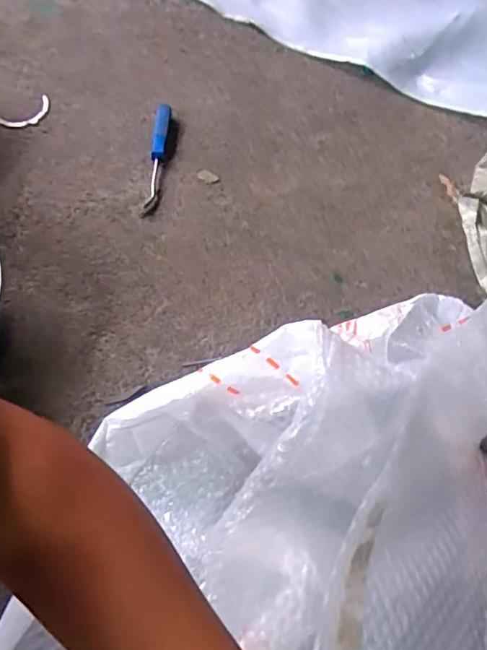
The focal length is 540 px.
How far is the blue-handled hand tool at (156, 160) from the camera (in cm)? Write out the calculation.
Opposite edges: (165, 103), (147, 215)
True size across the line of sight ≈ 16.5 cm
Apparent size = √((165 − 147)² + (215 − 103)²) = 113 px
Distance = focal length × true size ÷ apparent size = 540 × 16.5 ÷ 113 = 78.8 cm
